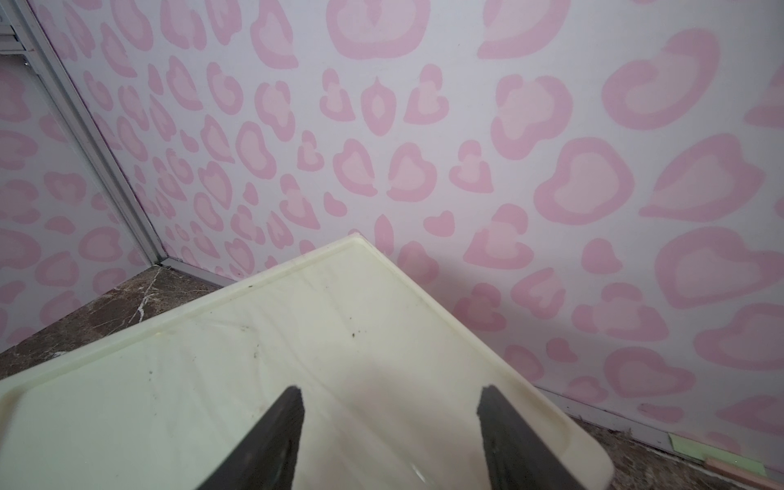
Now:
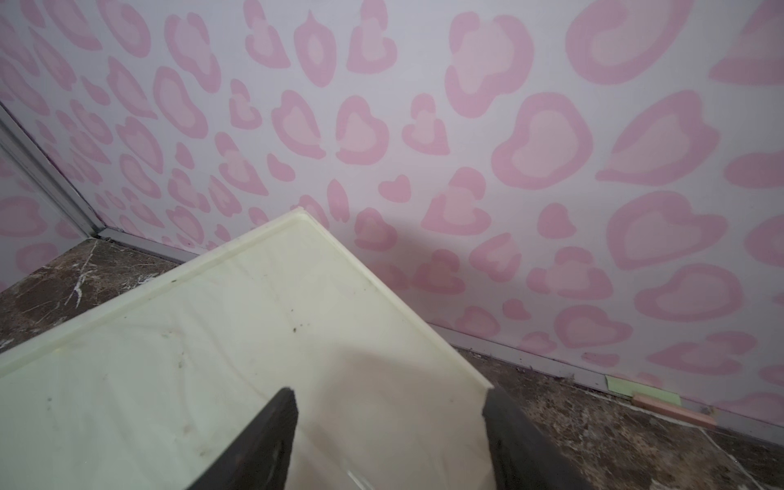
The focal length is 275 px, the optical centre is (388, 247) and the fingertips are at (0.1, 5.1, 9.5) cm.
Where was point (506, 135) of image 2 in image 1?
[548, 175]
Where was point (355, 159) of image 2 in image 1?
[403, 197]
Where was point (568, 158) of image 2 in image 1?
[609, 195]
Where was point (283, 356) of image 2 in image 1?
[344, 356]
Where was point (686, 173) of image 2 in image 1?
[734, 209]
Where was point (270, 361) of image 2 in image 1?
[331, 359]
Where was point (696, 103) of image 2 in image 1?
[735, 145]
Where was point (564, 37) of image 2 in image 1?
[600, 91]
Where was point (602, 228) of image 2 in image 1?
[650, 264]
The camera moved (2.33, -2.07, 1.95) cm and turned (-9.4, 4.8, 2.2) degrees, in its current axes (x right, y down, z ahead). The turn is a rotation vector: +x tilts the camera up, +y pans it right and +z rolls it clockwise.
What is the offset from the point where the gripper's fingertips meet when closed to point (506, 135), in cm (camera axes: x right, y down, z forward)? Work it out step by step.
Same point in image 1: (548, 175)
Lens distortion: small
Without the rotation = (548, 175) rotated by (9.4, -4.8, -2.2) degrees = (523, 123)
Disparity in x = 523 − 506 = 17 px
Pixels from centre = 523 − 388 = 135 px
Depth = (focal length × move right − pixels from centre × move ahead) ÷ disparity = (275 × 2.33 − 135 × 1.95) ÷ 17 = (640.75 − 263.25) ÷ 17 = 377.5 ÷ 17 = 22.2 cm
Right of the camera ≈ 9.6 cm
Down from the camera ≈ -8.4 cm
Offset = (right, down, depth) − fingertips = (9.6, -8.4, 22.2) − (0.1, 5.1, 9.5) = (9.5, -13.5, 12.7) cm
If I closed now, would that point be between the fingertips? no
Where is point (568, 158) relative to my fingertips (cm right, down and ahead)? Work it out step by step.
Same point in image 1: (609, 195)
Lens distortion: small, but non-square pixels can throw off triangulation
Depth ≈ 21.9 cm
Right of the camera ≈ 14.3 cm
Down from the camera ≈ -6.6 cm
Offset = (right, down, depth) − fingertips = (14.3, -6.6, 21.9) − (0.1, 5.1, 9.5) = (14.2, -11.7, 12.4) cm
If I closed now, would that point be between the fingertips? no
